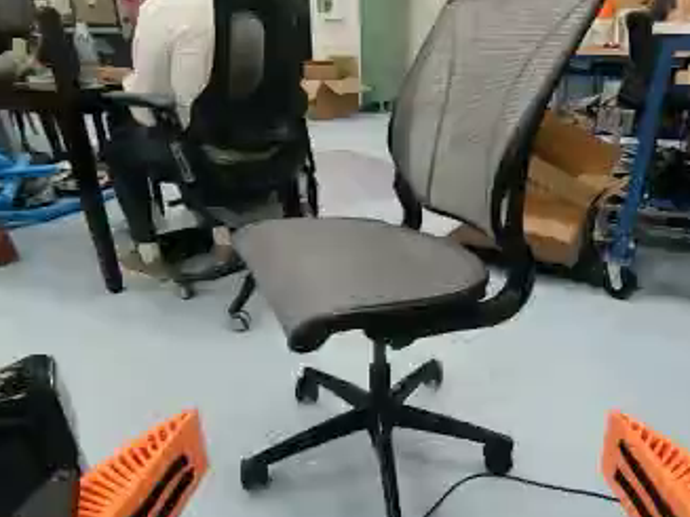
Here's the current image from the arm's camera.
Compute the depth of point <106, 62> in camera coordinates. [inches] Approx. 82.9 in.
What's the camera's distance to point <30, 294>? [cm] Approx. 223.6 cm.
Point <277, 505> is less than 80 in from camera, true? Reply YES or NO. YES.
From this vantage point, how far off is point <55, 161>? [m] Approx. 3.806 m.
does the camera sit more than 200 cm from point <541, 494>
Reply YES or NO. NO.
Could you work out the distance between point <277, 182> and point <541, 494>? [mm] Approx. 1434 mm.
